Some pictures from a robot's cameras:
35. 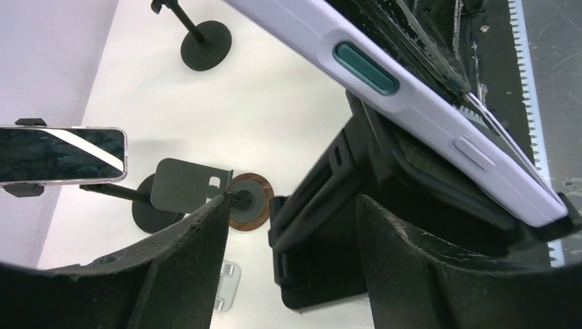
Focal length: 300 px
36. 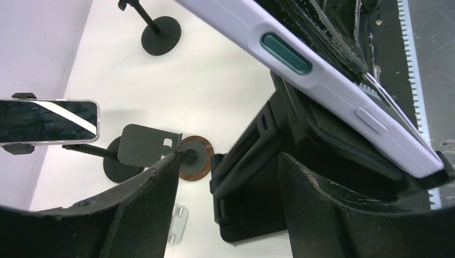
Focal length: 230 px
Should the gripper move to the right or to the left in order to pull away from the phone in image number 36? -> right
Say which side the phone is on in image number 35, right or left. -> left
